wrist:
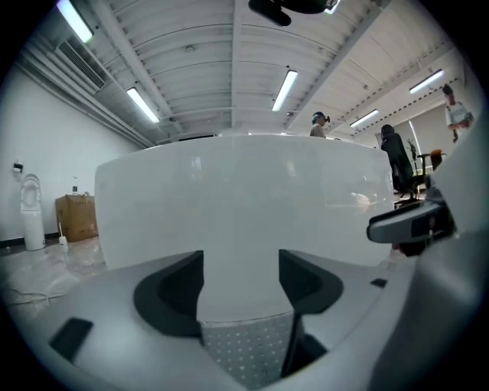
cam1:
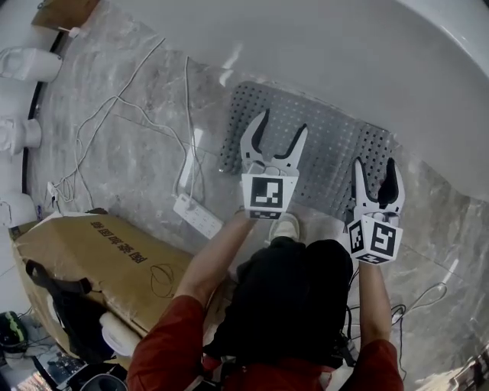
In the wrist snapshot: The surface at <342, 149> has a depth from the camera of 32.0 centimeters.
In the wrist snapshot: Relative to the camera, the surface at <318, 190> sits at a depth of 31.6 centimeters.
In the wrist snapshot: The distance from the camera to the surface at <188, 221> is 28.6 centimeters.
